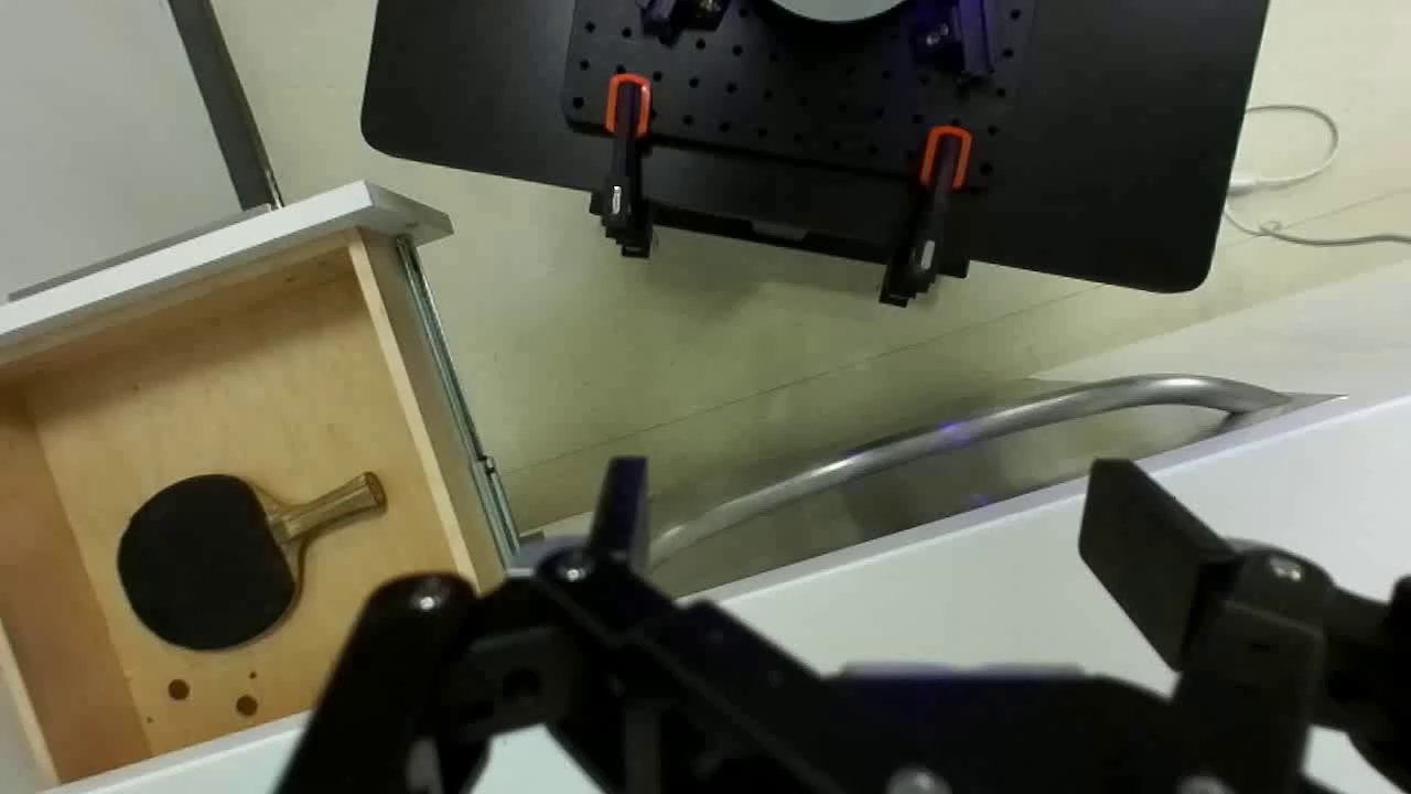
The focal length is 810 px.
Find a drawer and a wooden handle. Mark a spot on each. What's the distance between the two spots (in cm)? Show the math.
Drawer: at (227, 356), depth ≈ 71.7 cm
Wooden handle: at (355, 497), depth ≈ 69.6 cm
Gap in the image plane ≈ 17.3 cm
Depth gap = 71.7 − 69.6 = 2.1 cm
Straight-line distance = √(gap in the image plane² + depth gap²) = √(17.3² + 2.1²) = 17.4 cm
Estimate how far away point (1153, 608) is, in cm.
13.6
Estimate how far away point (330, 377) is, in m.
0.713
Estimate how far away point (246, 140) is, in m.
1.403
